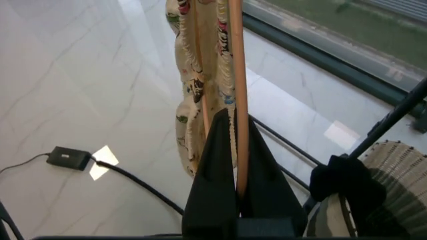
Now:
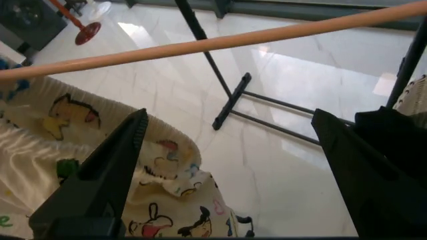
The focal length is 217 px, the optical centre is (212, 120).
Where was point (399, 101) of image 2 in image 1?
[365, 155]
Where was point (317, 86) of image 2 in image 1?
[292, 118]
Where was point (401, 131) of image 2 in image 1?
[364, 181]
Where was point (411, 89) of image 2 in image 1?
[375, 148]
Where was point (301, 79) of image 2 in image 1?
[280, 107]
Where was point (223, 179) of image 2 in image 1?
[186, 179]
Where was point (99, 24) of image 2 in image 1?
out of view
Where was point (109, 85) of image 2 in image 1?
[86, 48]
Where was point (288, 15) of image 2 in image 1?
[284, 45]
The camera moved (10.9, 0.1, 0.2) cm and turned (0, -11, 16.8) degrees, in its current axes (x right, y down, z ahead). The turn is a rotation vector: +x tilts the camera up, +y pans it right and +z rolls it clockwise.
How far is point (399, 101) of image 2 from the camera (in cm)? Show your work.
Match in image 1: (365, 155)
Lens distortion: small
With the camera's turn undone = (365, 155) rotated by (0, 11, -16.8) degrees = (442, 100)
Shift in x = 442 - 399 = 43 px
Pixels from centre = 442 - 212 = 230 px
Depth = (focal length * move right - pixels from centre * move ahead) / shift = (217 * 10.9 - 230 * 0.2) / 43 = (2365.3 - 46) / 43 = 2319.3 / 43 = 53.9 cm
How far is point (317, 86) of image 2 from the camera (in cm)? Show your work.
Match in image 1: (292, 118)
Lens distortion: small
With the camera's turn undone = (292, 118) rotated by (0, 11, -16.8) degrees = (338, 86)
Shift in x = 338 - 317 = 21 px
Pixels from centre = 338 - 212 = 126 px
Depth = (focal length * move right - pixels from centre * move ahead) / shift = (217 * 10.9 - 126 * 0.2) / 21 = (2365.3 - 25.2) / 21 = 2340.1 / 21 = 111.4 cm
